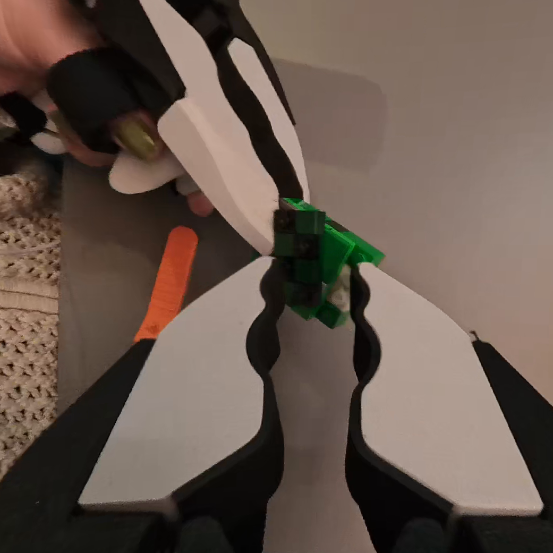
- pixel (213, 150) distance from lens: 0.138 m
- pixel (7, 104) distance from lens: 0.210 m
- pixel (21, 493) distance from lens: 0.066 m
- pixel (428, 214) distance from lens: 0.222 m
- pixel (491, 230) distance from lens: 0.216 m
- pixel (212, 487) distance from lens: 0.064 m
